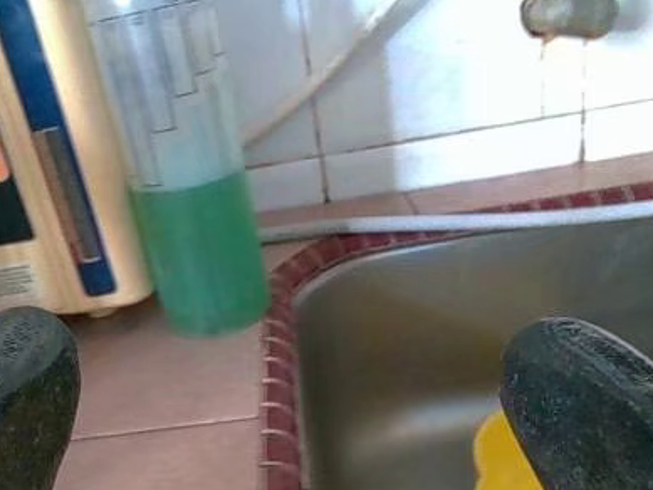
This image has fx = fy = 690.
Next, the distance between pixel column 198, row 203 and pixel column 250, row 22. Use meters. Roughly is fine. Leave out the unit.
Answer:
0.21
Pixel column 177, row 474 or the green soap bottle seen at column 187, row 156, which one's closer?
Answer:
pixel column 177, row 474
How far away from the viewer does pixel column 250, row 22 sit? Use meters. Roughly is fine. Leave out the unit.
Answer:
0.48
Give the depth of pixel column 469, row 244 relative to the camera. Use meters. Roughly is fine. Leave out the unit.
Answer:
0.45
